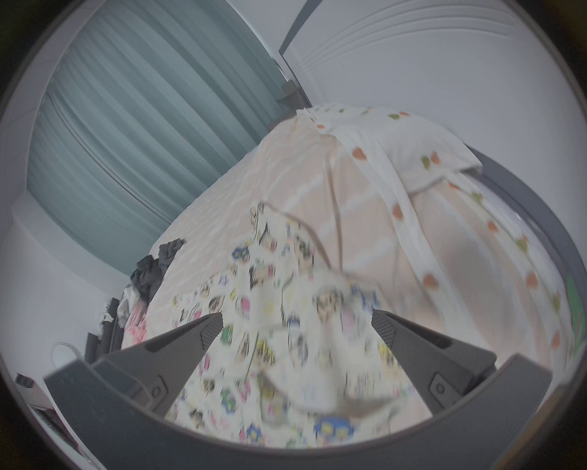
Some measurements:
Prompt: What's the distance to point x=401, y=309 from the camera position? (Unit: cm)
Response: 15.1 centimeters

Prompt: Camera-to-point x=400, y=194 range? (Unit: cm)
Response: 18.4 centimeters

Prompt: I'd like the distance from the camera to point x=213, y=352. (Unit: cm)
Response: 25.6 centimeters

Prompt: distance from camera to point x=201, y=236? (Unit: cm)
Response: 61.3 centimeters

